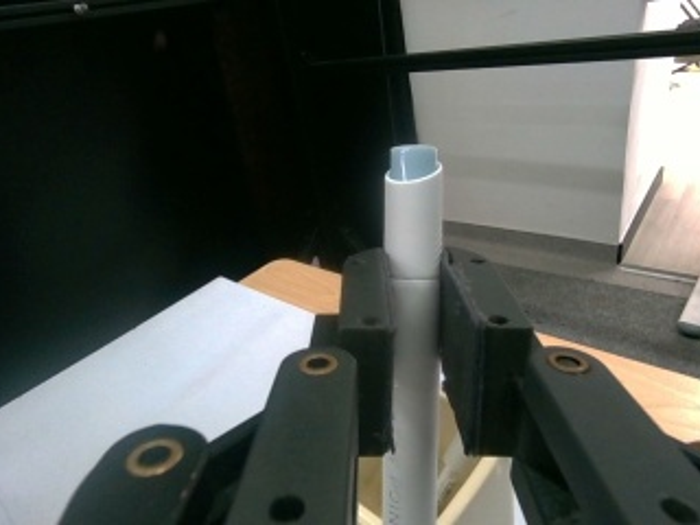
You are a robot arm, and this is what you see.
the point at column 158, row 388/the marker barrel near column 414, row 329 closer to camera ... The marker barrel near column 414, row 329
greater camera distance (the point at column 642, row 337, the point at column 646, row 219) ... The point at column 646, row 219
est. distance the point at column 18, row 370 to the marker barrel near column 414, row 329 ... 48.0 in
